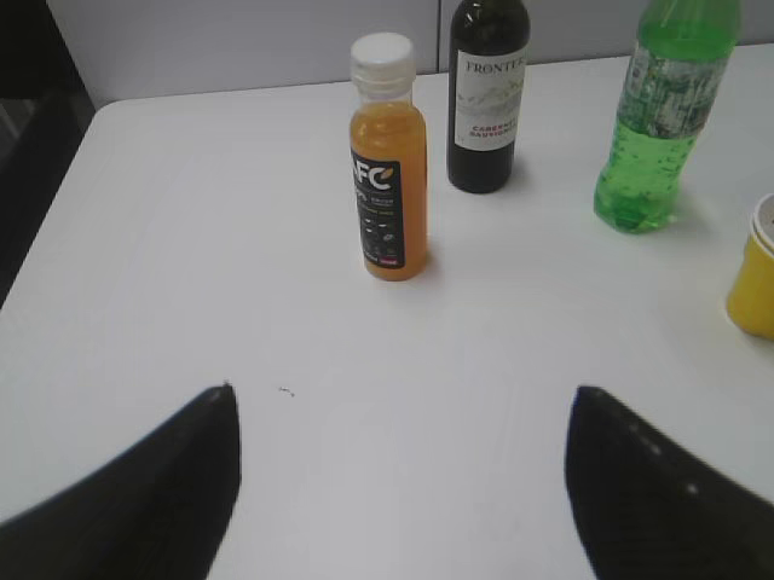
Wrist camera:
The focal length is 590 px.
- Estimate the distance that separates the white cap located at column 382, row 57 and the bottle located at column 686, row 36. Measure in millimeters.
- 187 millimeters
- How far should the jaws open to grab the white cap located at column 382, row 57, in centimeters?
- 3.7 centimeters
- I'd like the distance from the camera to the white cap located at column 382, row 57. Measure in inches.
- 13.4 inches
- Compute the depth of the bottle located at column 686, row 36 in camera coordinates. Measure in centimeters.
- 36.4 centimeters
